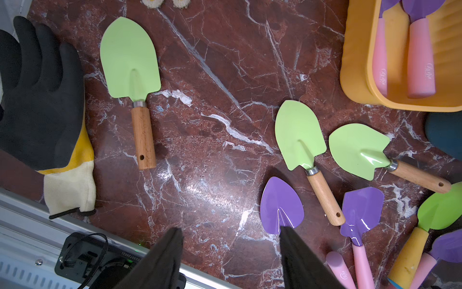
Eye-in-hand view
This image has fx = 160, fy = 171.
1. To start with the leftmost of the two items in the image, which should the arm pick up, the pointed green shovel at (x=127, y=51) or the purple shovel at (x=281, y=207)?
the pointed green shovel
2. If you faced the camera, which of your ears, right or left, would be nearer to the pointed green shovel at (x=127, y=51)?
right
